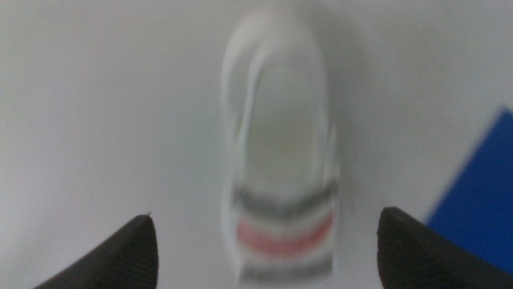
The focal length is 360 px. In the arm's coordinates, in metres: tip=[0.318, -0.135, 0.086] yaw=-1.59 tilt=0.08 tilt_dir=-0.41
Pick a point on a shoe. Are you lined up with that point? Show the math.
Shoe: pixel (280, 152)
Spot straight below the gripper: (262, 168)
Offset right in the image ~ 0.009 m
Offset up in the image ~ 0.007 m
Image right, in the arm's axes = (cos(yaw), sin(yaw)) = (cos(-1.59), sin(-1.59)) = (-0.019, -1.000)
Image up, in the arm's axes = (-sin(yaw), cos(yaw)) = (1.000, -0.019)
Move = offset right * image right + offset up * image up = 0.009 * (-0.019, -1.000) + 0.007 * (1.000, -0.019) = (0.007, -0.009) m
Goal = tip + move = (0.318, -0.135) + (0.007, -0.009) = (0.325, -0.144) m
Length of the move = sqrt(0.007**2 + (-0.009)**2) = 0.011 m
Lined up (within 0.02 m)? 0.011 < 0.02, so yes
